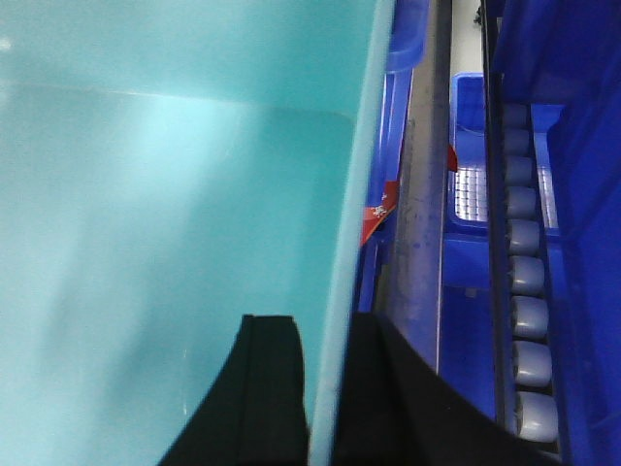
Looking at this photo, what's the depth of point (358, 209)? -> 4.4 inches
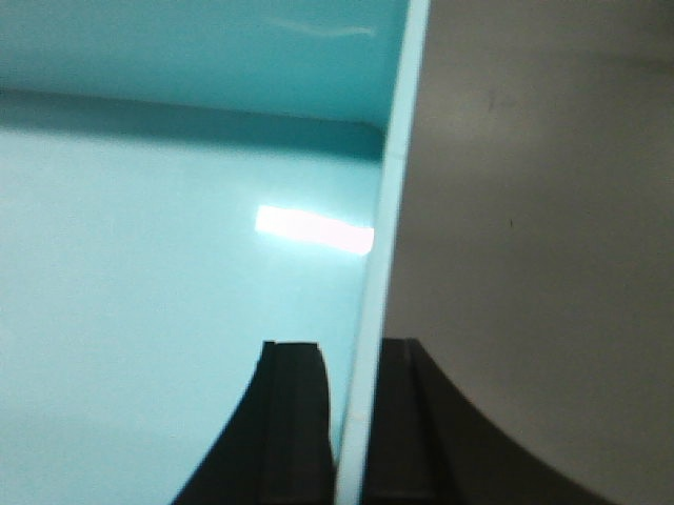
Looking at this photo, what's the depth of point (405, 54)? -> 4.9 inches
